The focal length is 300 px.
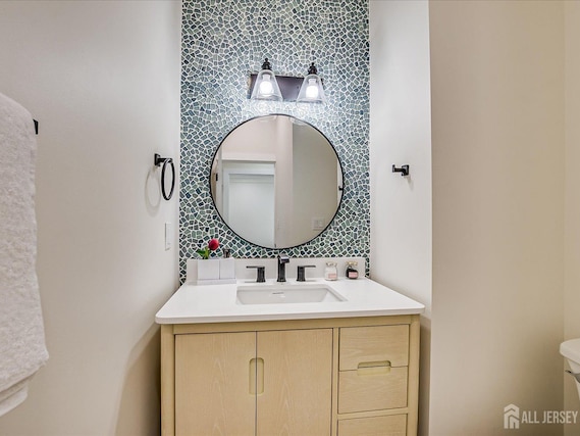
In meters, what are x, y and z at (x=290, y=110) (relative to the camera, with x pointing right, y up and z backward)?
(0.00, 0.65, -1.81)

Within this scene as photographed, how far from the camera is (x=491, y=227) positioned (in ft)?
4.19

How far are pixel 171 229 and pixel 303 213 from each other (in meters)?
0.75

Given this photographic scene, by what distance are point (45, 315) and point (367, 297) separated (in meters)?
1.16

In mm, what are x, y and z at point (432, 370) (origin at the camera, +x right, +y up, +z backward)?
(583, -621, -1220)

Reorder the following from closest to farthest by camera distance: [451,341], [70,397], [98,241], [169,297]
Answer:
[70,397] < [98,241] < [451,341] < [169,297]

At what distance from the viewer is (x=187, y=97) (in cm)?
170

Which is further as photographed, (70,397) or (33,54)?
(70,397)

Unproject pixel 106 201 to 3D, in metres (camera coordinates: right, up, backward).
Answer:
(-0.52, 0.05, -0.83)

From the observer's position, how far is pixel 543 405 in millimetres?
1318

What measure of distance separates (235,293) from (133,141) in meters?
0.82

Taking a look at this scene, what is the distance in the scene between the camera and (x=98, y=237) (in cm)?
78

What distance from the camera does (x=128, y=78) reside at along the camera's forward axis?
97cm

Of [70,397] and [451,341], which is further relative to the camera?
[451,341]

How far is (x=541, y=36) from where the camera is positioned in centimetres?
135

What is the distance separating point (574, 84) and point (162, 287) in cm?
206

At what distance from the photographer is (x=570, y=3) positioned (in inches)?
53.2

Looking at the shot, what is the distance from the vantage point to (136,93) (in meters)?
1.03

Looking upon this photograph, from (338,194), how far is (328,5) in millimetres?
1179

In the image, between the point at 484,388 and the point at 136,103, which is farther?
the point at 484,388

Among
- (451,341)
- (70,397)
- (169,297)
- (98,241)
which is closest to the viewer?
(70,397)

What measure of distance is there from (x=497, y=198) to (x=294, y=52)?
54.3 inches

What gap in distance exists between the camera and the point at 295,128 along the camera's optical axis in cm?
180
